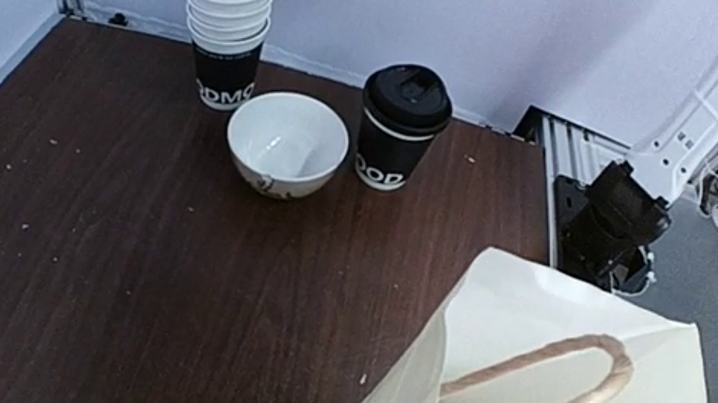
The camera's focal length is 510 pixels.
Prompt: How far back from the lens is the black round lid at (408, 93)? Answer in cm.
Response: 47.2 cm

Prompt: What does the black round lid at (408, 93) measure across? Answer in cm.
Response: 7.7 cm

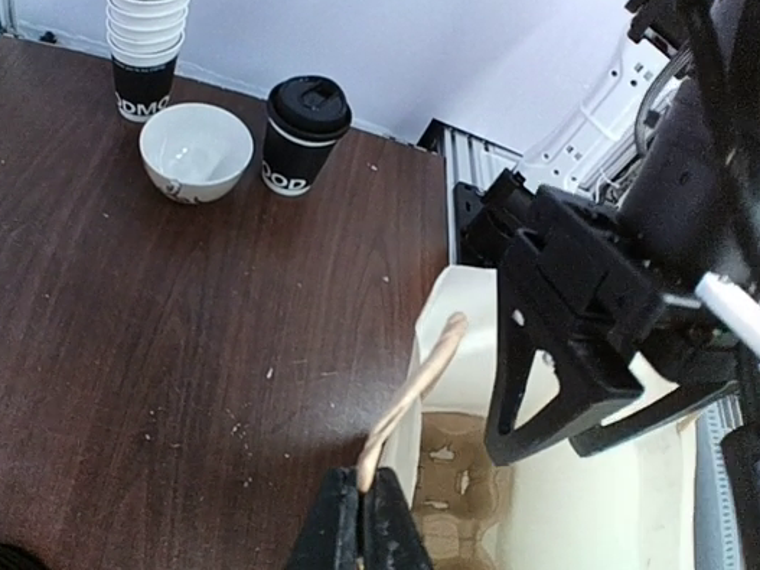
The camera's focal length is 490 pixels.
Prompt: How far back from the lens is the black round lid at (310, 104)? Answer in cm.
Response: 47.0 cm

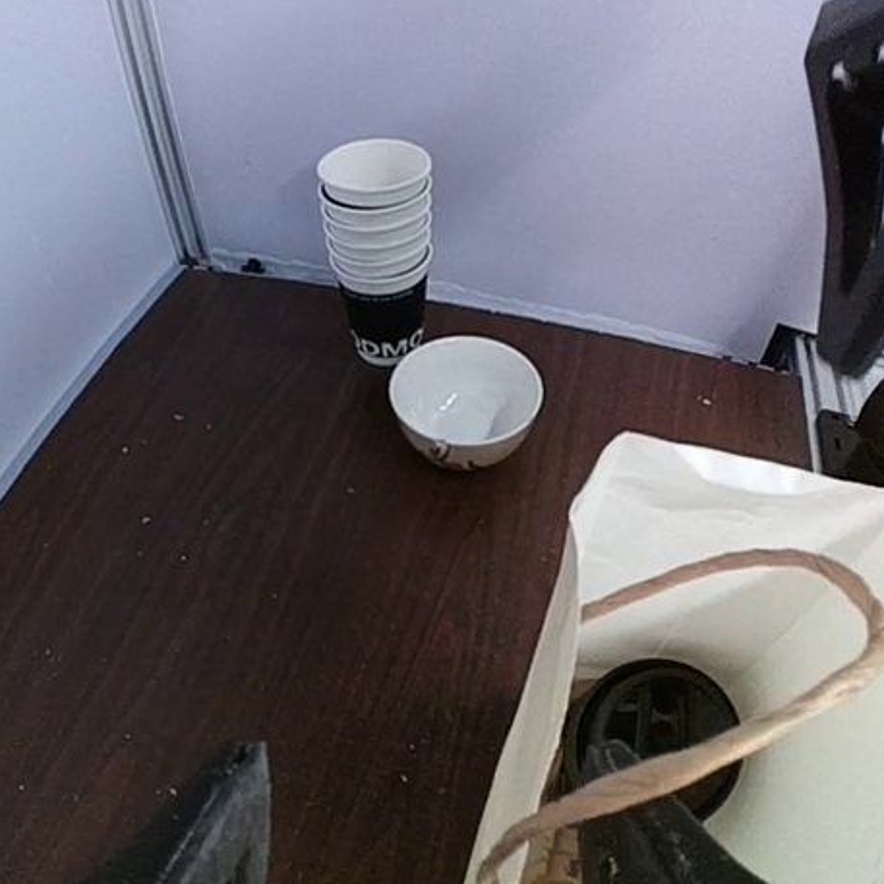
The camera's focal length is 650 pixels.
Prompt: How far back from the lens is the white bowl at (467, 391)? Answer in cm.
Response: 54.0 cm

